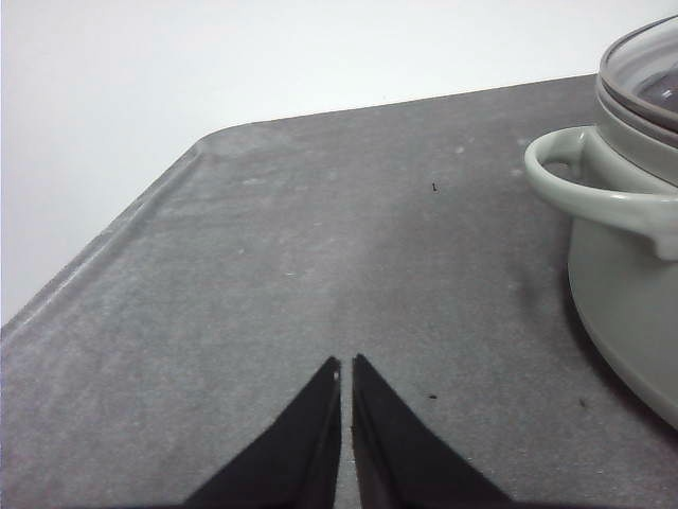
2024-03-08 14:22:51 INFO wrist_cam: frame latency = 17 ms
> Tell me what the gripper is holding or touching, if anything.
The gripper doesn't appear to be holding or touching anything.
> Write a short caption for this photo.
A robot gripper hovers over a dark gray surface with a pale gray-green handled container at the right edge.
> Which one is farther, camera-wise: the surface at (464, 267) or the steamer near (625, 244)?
The surface at (464, 267).
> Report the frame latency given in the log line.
The frame latency is 17 ms.
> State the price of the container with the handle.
I can't tell its price from the photo.
